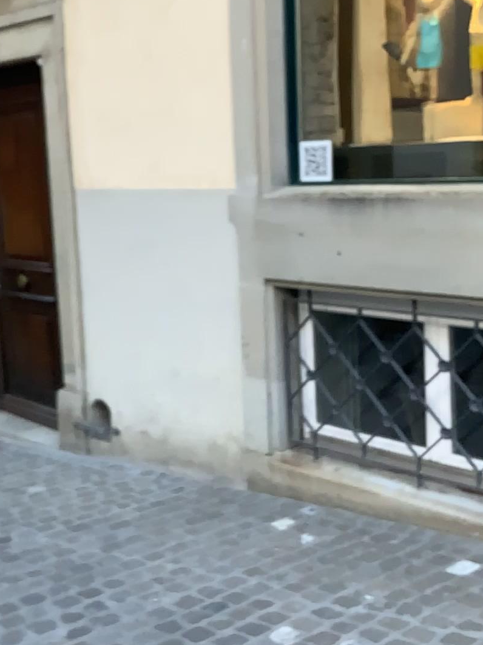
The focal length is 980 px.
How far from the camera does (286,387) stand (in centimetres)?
460

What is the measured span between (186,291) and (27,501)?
127 centimetres

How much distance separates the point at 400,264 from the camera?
391cm

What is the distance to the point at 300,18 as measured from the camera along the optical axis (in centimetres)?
474

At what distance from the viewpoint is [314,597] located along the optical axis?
3375 mm

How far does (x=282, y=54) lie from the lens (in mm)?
4301

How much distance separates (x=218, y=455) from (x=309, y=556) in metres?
1.21

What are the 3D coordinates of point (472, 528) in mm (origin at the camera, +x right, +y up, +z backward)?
(875, -778, -3844)

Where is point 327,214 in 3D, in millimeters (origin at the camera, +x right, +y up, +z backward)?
(361, 455, -4138)

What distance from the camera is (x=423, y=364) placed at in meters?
4.06

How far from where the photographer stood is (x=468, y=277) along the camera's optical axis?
3690mm

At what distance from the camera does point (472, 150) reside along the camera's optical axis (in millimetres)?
3993

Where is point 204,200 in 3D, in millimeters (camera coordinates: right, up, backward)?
(-176, 583, -4675)

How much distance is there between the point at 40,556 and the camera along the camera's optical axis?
3953 millimetres
